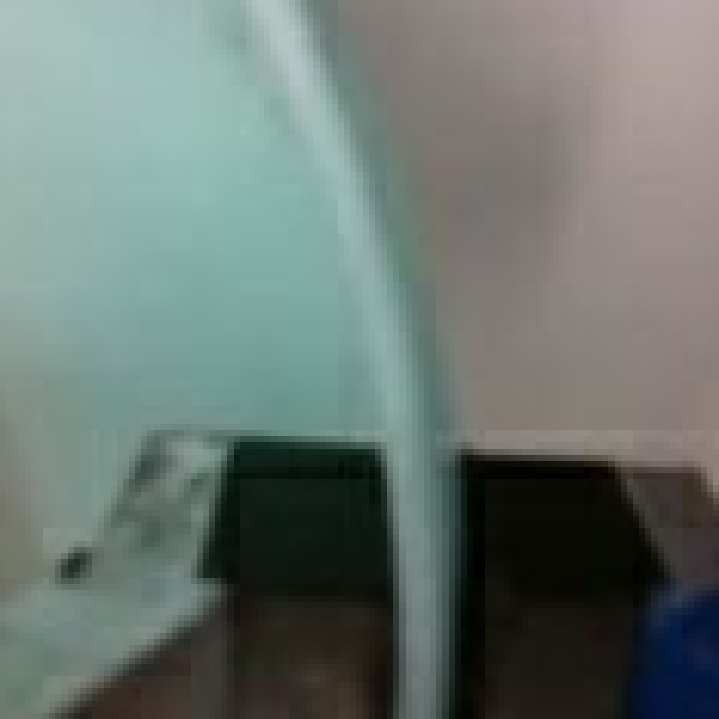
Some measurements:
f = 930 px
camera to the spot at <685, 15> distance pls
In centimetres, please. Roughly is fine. That's 20 cm.
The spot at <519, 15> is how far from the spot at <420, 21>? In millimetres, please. I get 21 mm.
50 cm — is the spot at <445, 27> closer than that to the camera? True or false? True.
